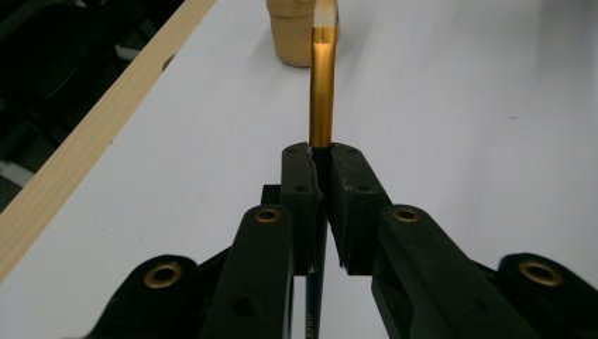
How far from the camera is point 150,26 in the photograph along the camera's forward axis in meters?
1.50

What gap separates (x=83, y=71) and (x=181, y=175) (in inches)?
32.57

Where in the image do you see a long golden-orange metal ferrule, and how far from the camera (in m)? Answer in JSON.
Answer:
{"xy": [320, 92], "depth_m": 0.086}

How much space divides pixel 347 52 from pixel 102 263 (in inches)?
12.23

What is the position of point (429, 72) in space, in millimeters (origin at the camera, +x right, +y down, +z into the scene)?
(126, -94, 296)

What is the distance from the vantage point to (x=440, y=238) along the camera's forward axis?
0.207 feet

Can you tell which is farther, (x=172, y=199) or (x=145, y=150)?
(x=145, y=150)

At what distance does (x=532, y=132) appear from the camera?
244 mm

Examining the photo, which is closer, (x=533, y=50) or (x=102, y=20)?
(x=533, y=50)

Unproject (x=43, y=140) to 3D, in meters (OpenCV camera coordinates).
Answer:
(-1.088, -0.124, 1.289)

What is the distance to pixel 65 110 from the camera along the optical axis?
87.4 cm

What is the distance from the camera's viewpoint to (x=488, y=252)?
206 mm

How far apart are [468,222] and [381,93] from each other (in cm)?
14.0

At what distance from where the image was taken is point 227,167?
0.936ft

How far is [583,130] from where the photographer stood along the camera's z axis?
23.6cm

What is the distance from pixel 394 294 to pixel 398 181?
18.3 centimetres

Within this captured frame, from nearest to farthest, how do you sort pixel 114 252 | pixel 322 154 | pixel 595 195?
pixel 322 154 → pixel 595 195 → pixel 114 252

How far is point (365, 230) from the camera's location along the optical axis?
0.08m
